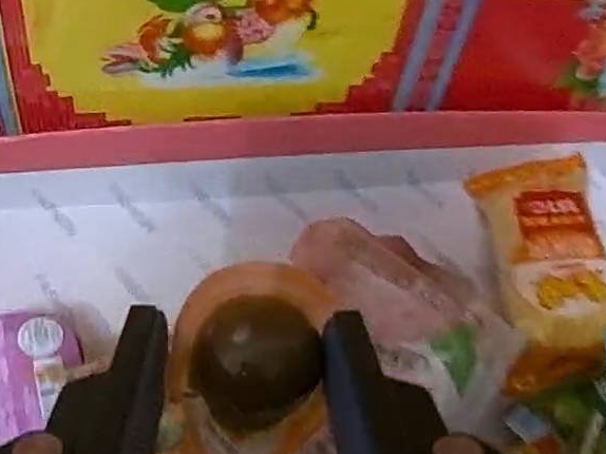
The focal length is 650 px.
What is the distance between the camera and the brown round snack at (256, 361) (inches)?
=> About 4.4 inches
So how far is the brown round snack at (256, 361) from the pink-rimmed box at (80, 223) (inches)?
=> About 4.6 inches
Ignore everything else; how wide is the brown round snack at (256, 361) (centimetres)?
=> About 2.5 centimetres
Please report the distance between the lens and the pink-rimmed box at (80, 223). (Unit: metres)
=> About 0.212 metres
